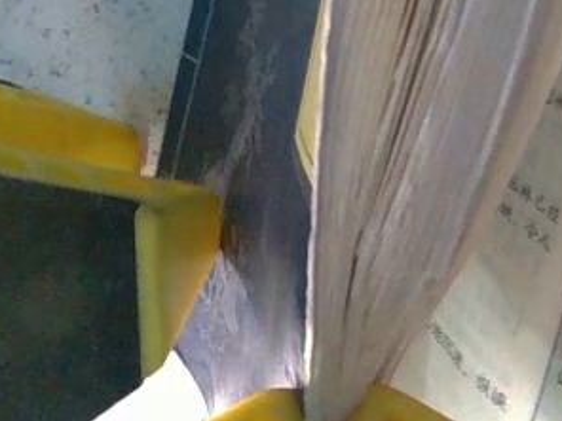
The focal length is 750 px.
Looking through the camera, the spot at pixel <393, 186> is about 86 mm away.
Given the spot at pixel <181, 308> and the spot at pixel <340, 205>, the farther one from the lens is the spot at pixel <181, 308>.
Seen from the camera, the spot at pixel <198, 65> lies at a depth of 186 mm.
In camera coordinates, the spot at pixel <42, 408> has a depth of 132 mm.
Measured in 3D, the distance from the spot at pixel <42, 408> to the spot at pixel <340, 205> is 76 mm.
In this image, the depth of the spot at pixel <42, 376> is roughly 130 mm.
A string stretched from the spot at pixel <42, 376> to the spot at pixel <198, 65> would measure 88 mm.
